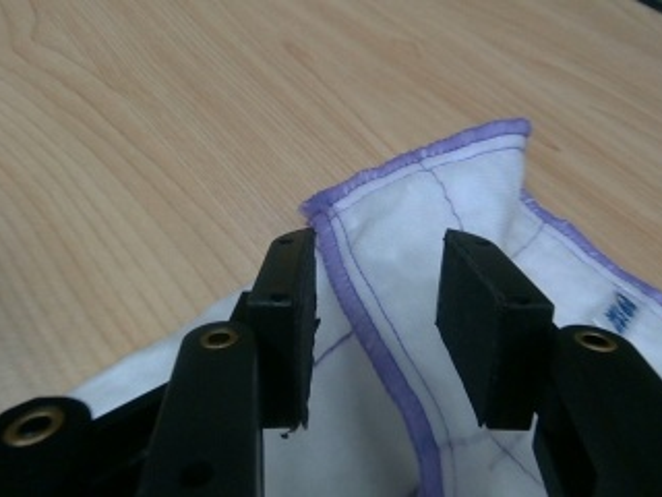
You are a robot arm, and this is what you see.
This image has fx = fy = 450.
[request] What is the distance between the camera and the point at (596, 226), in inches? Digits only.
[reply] 7.7
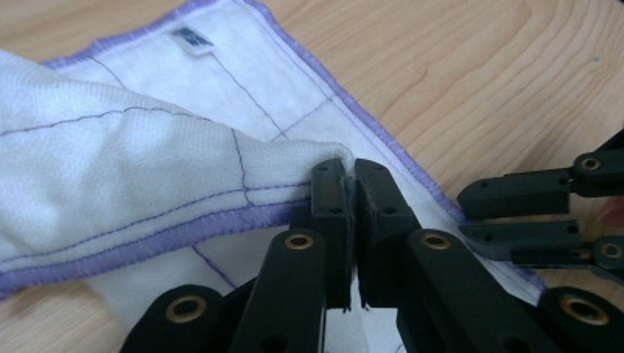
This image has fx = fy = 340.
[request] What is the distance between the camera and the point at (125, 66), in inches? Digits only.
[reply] 6.4
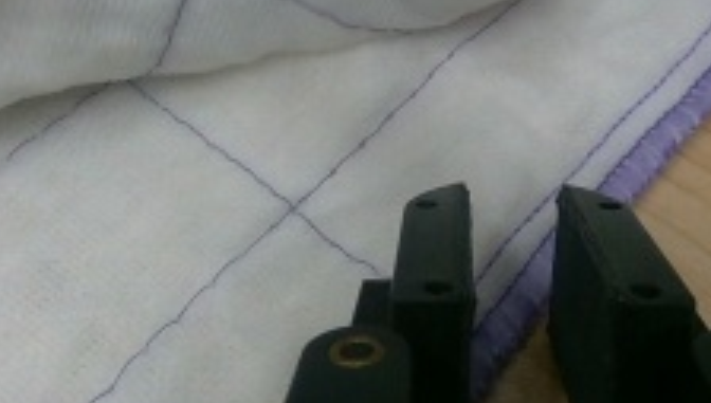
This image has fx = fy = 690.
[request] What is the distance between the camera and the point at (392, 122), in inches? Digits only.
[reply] 5.1
